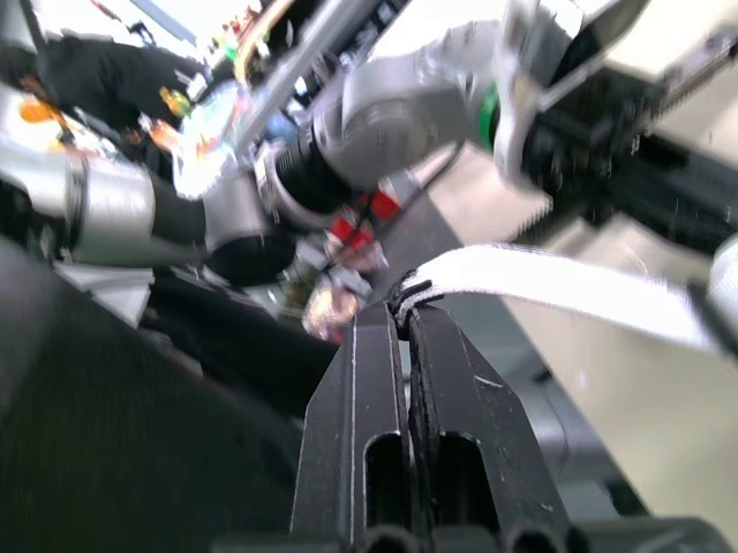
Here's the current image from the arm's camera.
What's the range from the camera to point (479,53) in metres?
0.202 metres
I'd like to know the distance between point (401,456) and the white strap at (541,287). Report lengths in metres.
0.040 metres
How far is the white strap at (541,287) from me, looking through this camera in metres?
0.080 metres
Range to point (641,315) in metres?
0.076 metres
